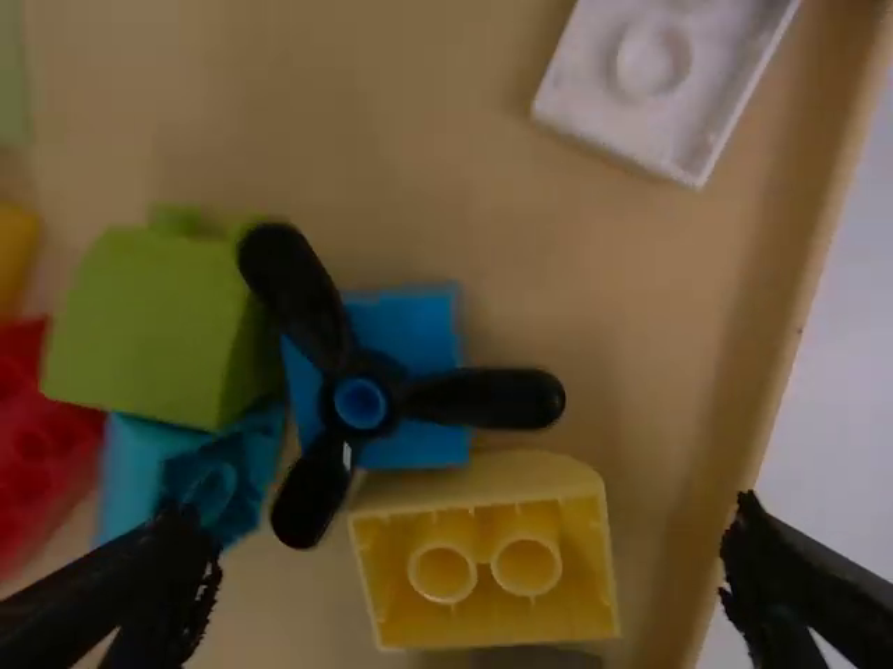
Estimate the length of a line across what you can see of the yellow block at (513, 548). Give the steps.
True size ≈ 4.7 cm
Endpoints: (357, 563), (608, 540)
Apparent size = sqrt((608 - 357)^2 + (563 - 540)^2) = 252 px
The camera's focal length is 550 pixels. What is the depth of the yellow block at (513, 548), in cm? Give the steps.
Distance from the camera = focal length * true size / apparent size = 550 * 4.7 / 252 = 10.3 cm
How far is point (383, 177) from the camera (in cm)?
11.0
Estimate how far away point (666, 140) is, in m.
0.094
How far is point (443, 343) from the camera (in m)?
0.098
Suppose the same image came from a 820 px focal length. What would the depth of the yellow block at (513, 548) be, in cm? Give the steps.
Distance from the camera = focal length * true size / apparent size = 820 * 4.7 / 252 = 15.3 cm
